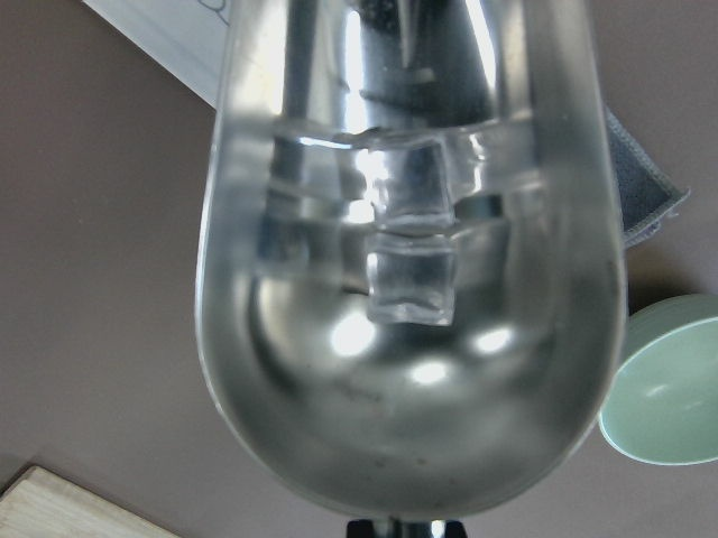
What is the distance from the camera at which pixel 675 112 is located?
296 millimetres

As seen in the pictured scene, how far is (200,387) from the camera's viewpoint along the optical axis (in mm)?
421

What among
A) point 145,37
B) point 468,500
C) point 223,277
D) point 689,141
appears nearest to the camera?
point 468,500

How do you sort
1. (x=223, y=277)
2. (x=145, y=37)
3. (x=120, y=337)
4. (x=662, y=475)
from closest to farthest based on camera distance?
(x=223, y=277) → (x=145, y=37) → (x=120, y=337) → (x=662, y=475)

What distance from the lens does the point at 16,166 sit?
12.74 inches

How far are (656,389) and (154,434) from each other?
0.415m

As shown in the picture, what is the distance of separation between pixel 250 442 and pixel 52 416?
375 mm

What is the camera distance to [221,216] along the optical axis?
202mm

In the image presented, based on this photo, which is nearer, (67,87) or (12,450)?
(67,87)

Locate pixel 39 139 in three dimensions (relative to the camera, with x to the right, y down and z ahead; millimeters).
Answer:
(-195, -78, 314)

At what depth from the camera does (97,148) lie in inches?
12.44

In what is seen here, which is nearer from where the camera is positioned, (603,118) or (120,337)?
(603,118)

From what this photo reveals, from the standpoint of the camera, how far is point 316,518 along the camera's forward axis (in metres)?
0.511

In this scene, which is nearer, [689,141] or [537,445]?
[537,445]

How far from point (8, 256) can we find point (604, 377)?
377 mm

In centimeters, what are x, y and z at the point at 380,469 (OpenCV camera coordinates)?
(0.6, 6.2, 15.8)

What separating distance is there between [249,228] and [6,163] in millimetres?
216

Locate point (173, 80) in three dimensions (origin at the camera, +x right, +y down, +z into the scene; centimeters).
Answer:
(-10.6, -10.6, 29.4)

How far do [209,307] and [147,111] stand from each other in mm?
173

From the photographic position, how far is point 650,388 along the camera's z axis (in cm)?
39.8

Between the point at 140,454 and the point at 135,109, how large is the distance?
12.43 inches

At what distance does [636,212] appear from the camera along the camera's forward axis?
322 mm

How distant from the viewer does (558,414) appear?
0.590 feet
